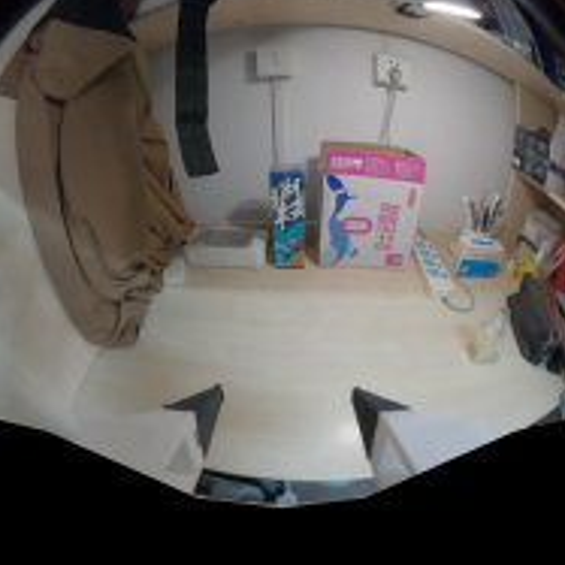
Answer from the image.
1. How far is the surface at [219, 119] located from the surface at [472, 288]?
Measured in 3D, the distance from the surface at [219, 119] to the surface at [472, 288] is 78.7 cm.
2. How far away from the viewer does the surface at [472, 288] sit?
The camera sees the surface at [472, 288] at a depth of 54.0 cm.
3. What distance separates the surface at [448, 243] from the camera?
The distance from the camera to the surface at [448, 243] is 66.9 cm.
4. Does the surface at [315, 397] fall at a range of less than 71 cm from the camera? Return a boolean.
true
5. Estimate how far from the lens the surface at [179, 228] is.
Looking through the camera, the surface at [179, 228] is about 55.9 cm away.
6. Estimate the distance between the camera and the surface at [481, 173].
The camera is separated from the surface at [481, 173] by 57.2 cm.
